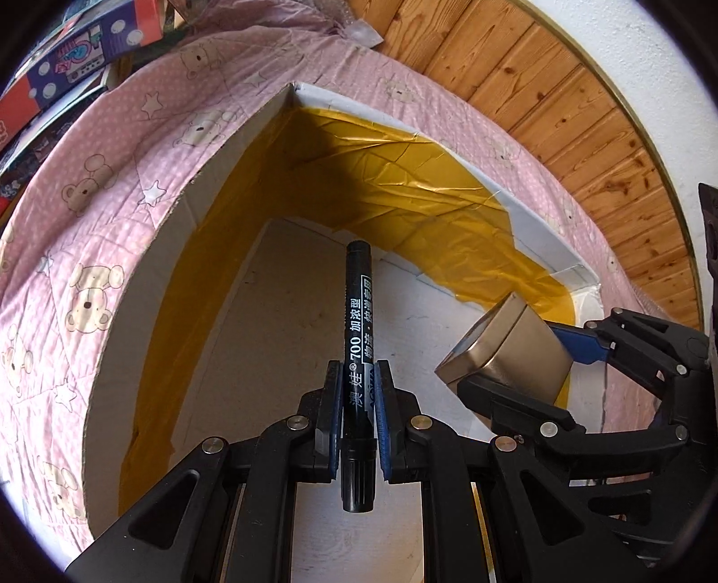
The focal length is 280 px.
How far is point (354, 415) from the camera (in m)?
0.108
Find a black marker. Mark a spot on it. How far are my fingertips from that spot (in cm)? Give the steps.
Where the fingertips would meet: pixel (354, 369), depth: about 13.1 cm
Black marker: pixel (357, 444), depth: about 10.1 cm
Ahead = object depth - fingertip depth = 10.1 - 13.1 = -3.0 cm
Right of the fingertips: about 0.1 cm
Down from the fingertips: about 2.5 cm
Total distance = sqrt(ahead^2 + right^2 + down^2) = sqrt((-3.0)^2 + 0.1^2 + 2.5^2) = 3.9 cm
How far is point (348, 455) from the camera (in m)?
0.099
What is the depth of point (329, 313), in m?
0.195
